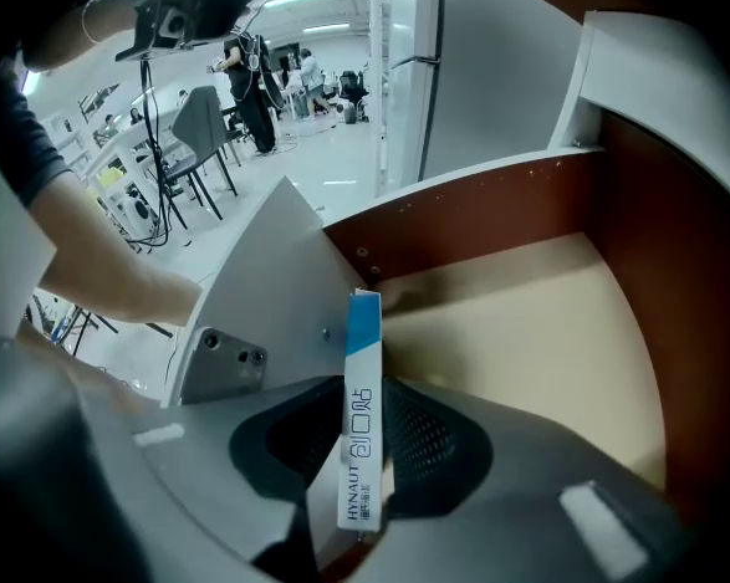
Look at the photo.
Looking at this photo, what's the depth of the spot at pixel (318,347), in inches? I'd say 5.3 inches.
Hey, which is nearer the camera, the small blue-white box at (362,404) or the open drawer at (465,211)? Going with the small blue-white box.
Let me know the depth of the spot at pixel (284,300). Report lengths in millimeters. It's 115 millimeters away.
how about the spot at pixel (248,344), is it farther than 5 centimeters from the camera yes
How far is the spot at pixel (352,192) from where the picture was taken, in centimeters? Roughly 118.4 centimeters.
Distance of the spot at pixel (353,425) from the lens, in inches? 3.6 inches, roughly.
